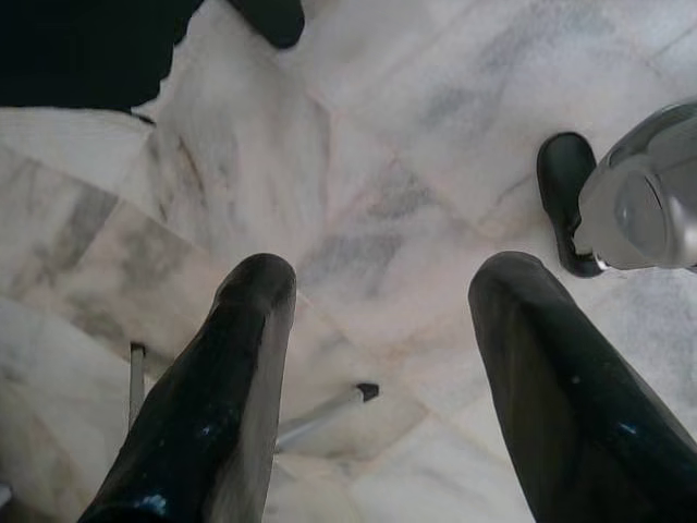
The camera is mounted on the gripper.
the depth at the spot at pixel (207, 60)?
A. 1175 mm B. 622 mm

B

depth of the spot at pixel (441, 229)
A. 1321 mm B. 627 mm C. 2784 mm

B

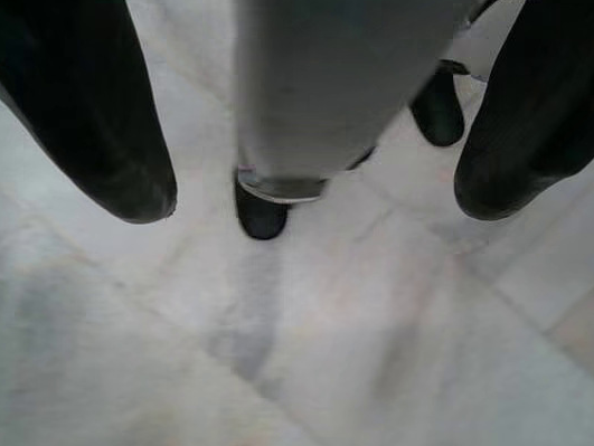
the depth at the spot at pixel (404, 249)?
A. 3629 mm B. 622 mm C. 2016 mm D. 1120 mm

B

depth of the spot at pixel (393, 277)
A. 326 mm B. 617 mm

B

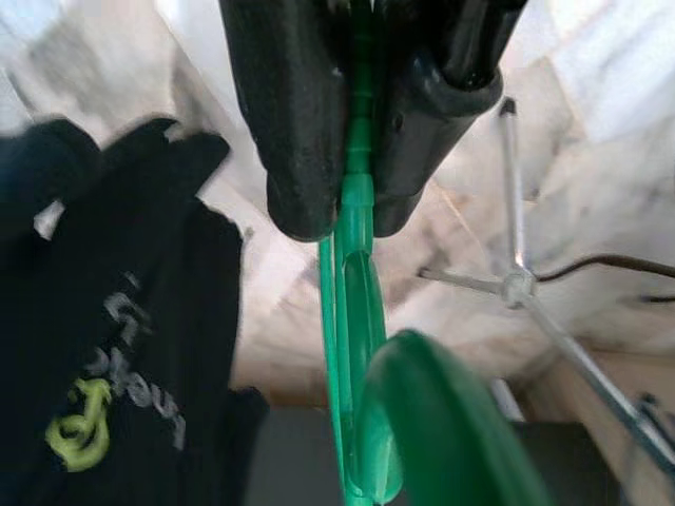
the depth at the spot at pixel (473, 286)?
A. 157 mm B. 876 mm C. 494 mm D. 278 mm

B

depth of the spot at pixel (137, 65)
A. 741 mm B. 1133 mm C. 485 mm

A

